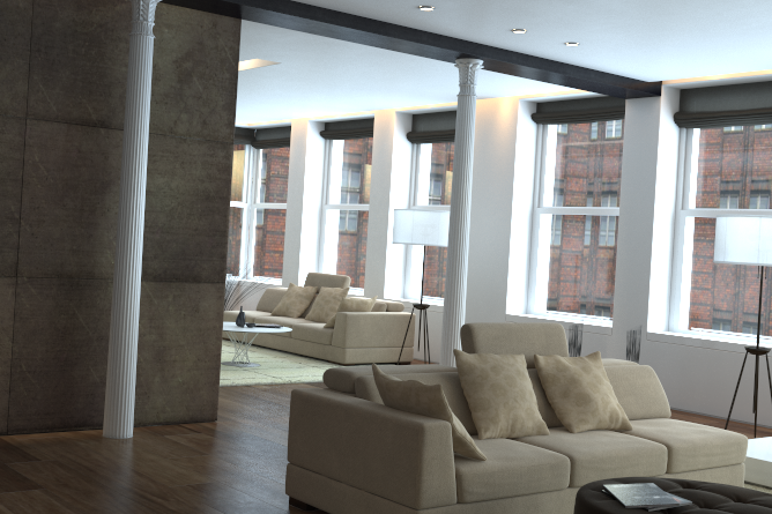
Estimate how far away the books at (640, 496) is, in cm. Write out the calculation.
Edge pixels: (608, 492), (687, 499)
True span ≈ 32.7 cm
Apparent span = √((687 − 608)² + (499 − 492)²) = 79 px
Focal length ≈ 1020 px
Depth = focal length × true span / apparent span = 1020 × 32.7 / 79 = 422.2 cm
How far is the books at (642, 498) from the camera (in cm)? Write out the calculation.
Edge pixels: (603, 486), (692, 504)
True span ≈ 37.5 cm
Apparent span = √((692 − 603)² + (504 − 486)²) = 91 px
Depth = focal length × true span / apparent span = 1020 × 37.5 / 91 = 420.3 cm
